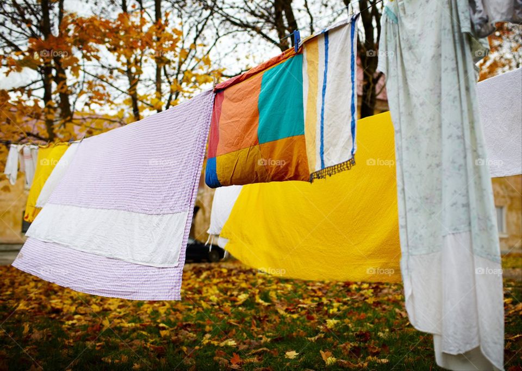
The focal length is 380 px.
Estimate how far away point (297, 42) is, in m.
2.21
